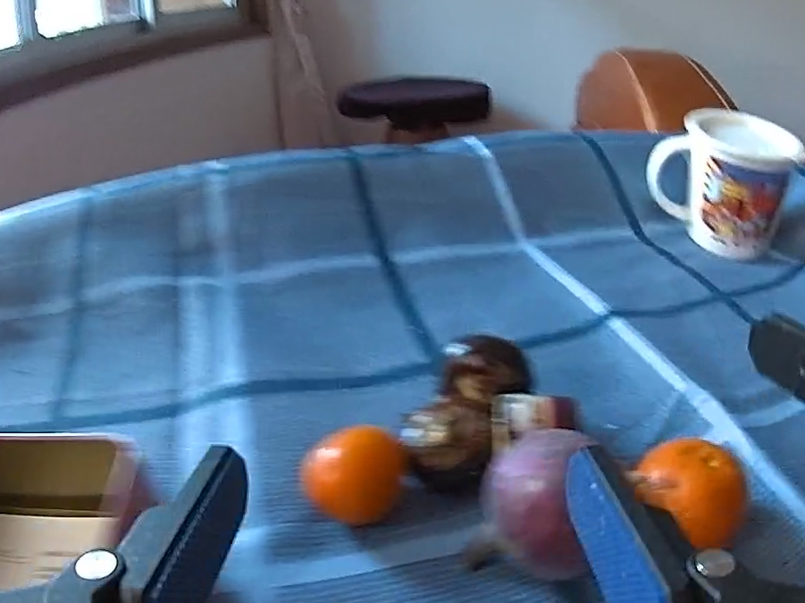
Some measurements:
Would sliding the small orange at x=353, y=473 a little leftward in the image bring it nearer to the mug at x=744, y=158? -> no
Switching sharp focus from the mug to the small orange at x=353, y=473, should the focus distance move nearer or farther? -> nearer
At a constant speed, which of the mug or the small orange at x=353, y=473 would the camera reach sooner if heading straight for it? -> the small orange
Which border of the frame, right or left, lies furthest from the mug? -> left
